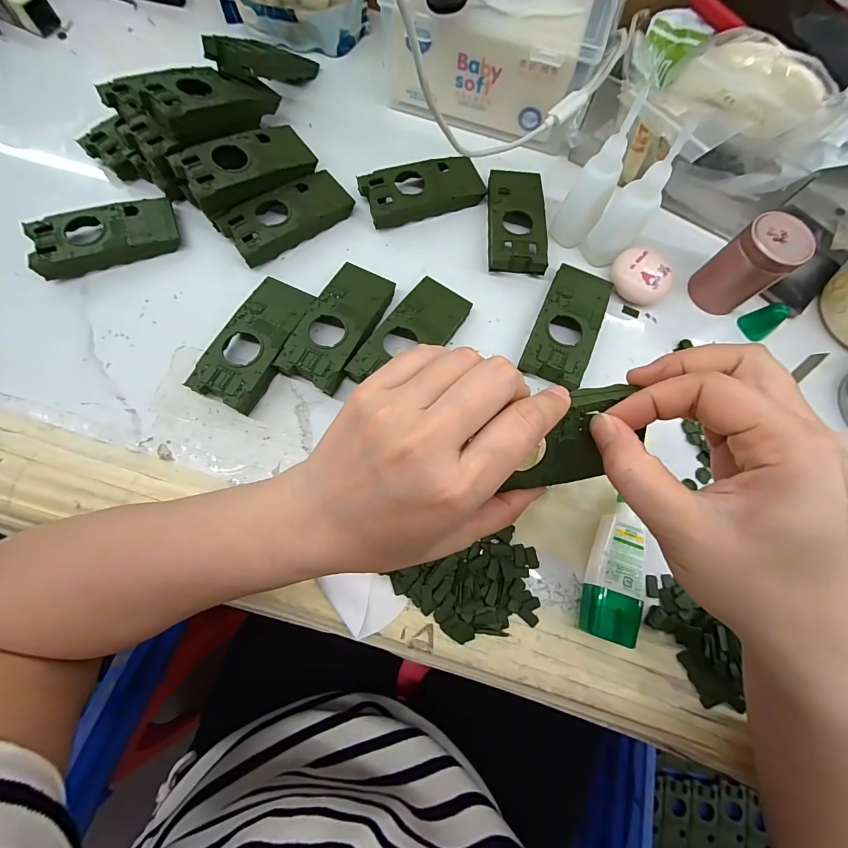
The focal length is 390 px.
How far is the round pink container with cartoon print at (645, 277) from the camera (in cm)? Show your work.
Edge pixels: (609, 277), (673, 277)
Real span ≈ 5.2 cm
Span in pixels = 673 - 609 = 64 px
Depth = focal length * real span / span in pixels = 390 * 5.2 / 64 = 31.7 cm
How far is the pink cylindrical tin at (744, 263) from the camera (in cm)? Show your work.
Edge pixels: (695, 306), (805, 223)
Real span ≈ 10.6 cm
Span in pixels = sqrt((805 - 695)^2 + (306 - 223)^2) = 138 px
Depth = focal length * real span / span in pixels = 390 * 10.6 / 138 = 30.0 cm
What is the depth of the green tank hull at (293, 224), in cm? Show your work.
Edge pixels: (234, 244), (341, 185)
Real span ≈ 10.1 cm
Span in pixels = sqrt((341 - 234)^2 + (244 - 185)^2) = 122 px
Depth = focal length * real span / span in pixels = 390 * 10.1 / 122 = 32.3 cm
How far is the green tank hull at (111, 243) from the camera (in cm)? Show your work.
Edge pixels: (29, 254), (178, 223)
Real span ≈ 12.1 cm
Span in pixels = sqrt((178 - 29)^2 + (254 - 223)^2) = 152 px
Depth = focal length * real span / span in pixels = 390 * 12.1 / 152 = 31.0 cm
